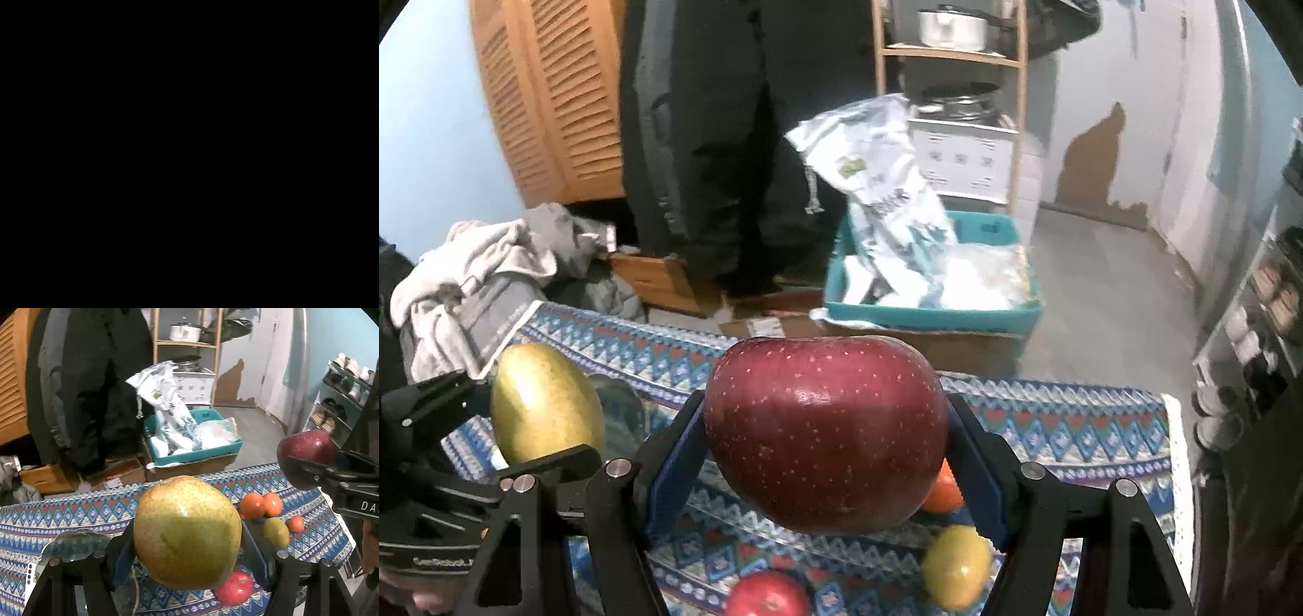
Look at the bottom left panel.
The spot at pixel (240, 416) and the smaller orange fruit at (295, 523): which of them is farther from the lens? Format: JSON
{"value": "spot at pixel (240, 416)"}

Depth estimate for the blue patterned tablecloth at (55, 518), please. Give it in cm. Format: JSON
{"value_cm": 31}

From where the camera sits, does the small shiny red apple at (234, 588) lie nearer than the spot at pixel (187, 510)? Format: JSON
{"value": false}

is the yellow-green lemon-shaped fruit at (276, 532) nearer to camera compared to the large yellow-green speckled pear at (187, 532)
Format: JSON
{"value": false}

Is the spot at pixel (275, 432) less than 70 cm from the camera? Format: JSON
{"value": false}

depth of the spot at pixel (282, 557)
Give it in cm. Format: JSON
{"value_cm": 6}

